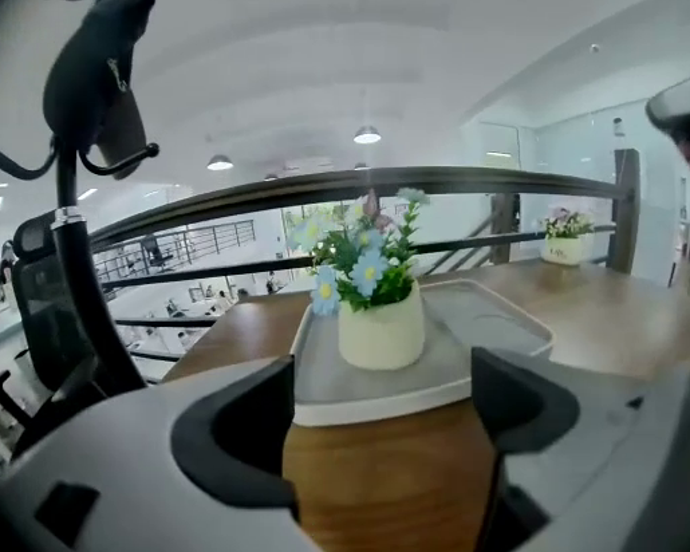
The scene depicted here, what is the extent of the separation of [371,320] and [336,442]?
112 millimetres

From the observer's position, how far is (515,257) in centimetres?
188.9

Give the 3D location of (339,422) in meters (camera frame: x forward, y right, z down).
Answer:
(0.160, -0.008, 0.128)

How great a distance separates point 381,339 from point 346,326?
39mm

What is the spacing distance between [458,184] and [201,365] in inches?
27.78

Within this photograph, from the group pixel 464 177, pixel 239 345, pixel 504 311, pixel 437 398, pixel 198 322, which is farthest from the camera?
pixel 198 322

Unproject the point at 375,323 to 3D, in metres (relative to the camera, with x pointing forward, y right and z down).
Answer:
(0.190, 0.029, 0.046)

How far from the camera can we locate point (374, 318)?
0.19 meters

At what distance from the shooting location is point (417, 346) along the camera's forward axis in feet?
0.67

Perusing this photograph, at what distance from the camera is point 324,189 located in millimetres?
504

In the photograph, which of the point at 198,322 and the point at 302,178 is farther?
the point at 198,322

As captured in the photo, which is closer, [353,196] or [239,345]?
[239,345]

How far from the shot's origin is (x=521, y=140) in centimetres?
226.9

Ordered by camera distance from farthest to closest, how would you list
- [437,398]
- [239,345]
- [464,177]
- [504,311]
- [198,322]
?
[198,322] → [464,177] → [239,345] → [504,311] → [437,398]

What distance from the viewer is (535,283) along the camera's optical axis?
339 mm

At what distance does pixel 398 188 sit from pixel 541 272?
0.45m

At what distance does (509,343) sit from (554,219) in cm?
46.2

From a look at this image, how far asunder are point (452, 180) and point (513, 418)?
23.14 inches

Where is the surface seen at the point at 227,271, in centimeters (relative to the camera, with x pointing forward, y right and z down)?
(61.3, -37.3, -1.0)

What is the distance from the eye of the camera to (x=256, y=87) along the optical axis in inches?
106.89

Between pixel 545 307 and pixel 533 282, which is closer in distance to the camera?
pixel 545 307

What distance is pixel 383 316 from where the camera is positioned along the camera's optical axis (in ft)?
0.61

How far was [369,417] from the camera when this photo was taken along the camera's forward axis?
0.16 m
